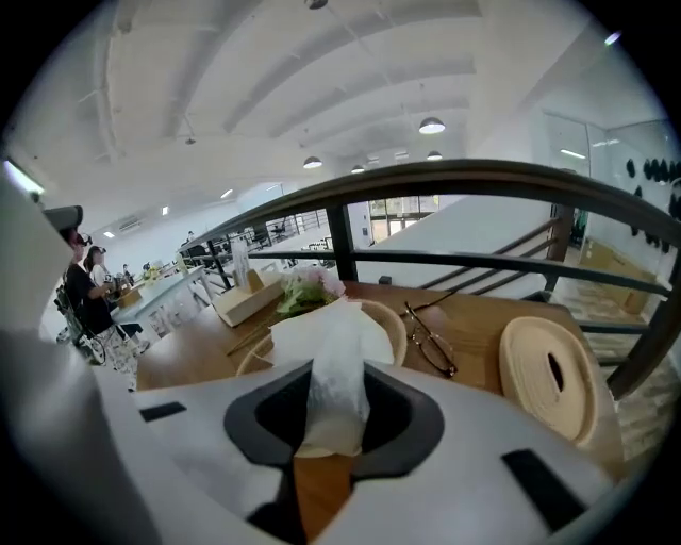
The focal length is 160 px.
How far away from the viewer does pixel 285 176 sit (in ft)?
14.427

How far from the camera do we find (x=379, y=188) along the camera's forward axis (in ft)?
1.205

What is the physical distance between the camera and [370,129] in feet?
12.368

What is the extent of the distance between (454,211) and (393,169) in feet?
4.365

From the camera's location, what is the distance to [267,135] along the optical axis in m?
3.369

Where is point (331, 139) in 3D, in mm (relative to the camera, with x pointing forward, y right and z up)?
(4143, -299, 4239)

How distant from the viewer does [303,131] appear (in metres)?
3.545

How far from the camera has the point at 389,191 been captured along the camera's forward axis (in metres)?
0.364

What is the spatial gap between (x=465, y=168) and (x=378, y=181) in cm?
20.0

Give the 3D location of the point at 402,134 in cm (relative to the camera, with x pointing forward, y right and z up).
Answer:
(381.3, 189.2, 432.3)

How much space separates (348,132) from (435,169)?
5.424m

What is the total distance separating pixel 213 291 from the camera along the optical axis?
1.236 metres

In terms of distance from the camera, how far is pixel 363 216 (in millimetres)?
7583

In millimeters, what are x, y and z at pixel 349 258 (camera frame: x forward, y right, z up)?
(509, 27, 55)

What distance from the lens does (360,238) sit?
811.9 cm
